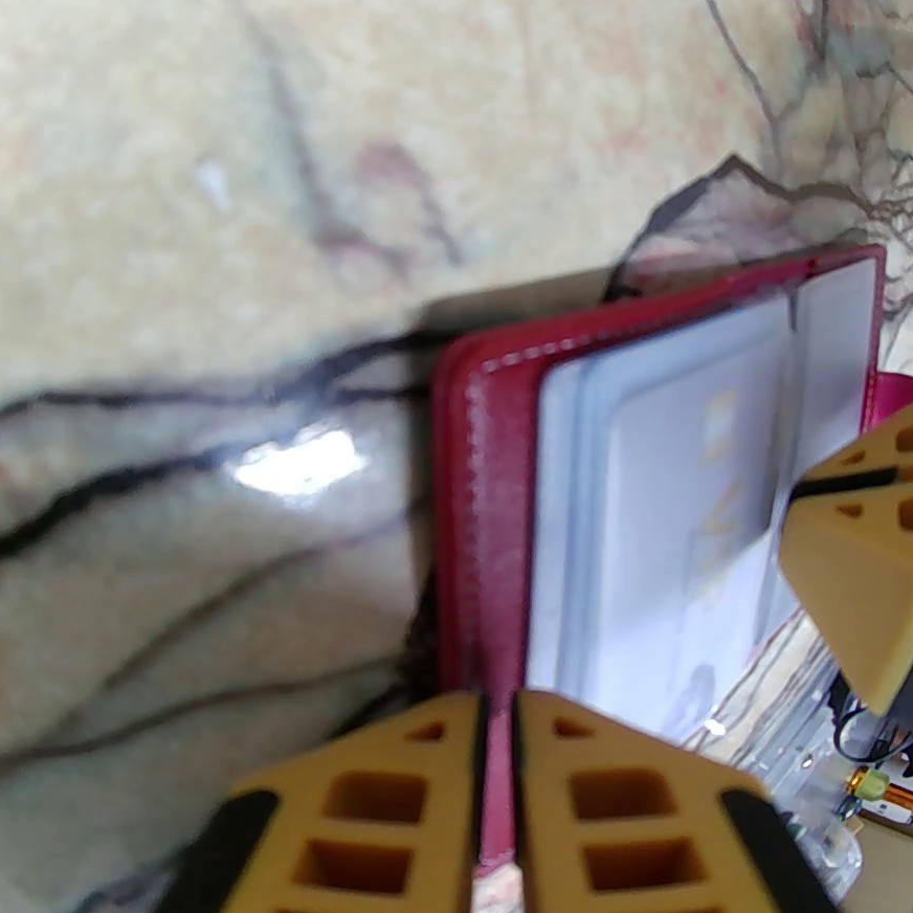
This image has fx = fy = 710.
Does the gripper's current heading miss the card holder at (469,504) by a distance exceeding 4.4 centimetres? (Y/N)
N
which direction does the card holder at (469,504) need to be dragged to reach the pale leaf at (825,368), right or left?
right
Against the card holder at (469,504), is the pale leaf at (825,368) nearer to or farther from the camera? Reply closer or farther.
farther
